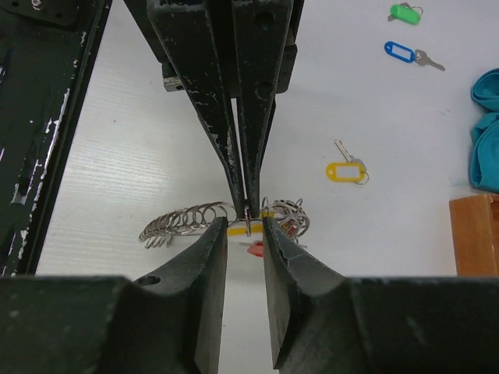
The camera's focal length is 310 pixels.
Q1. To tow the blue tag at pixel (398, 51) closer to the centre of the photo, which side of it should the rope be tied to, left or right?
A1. left

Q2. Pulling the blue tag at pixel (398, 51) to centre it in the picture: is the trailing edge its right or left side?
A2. right

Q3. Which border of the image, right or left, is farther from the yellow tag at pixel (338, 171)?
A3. left

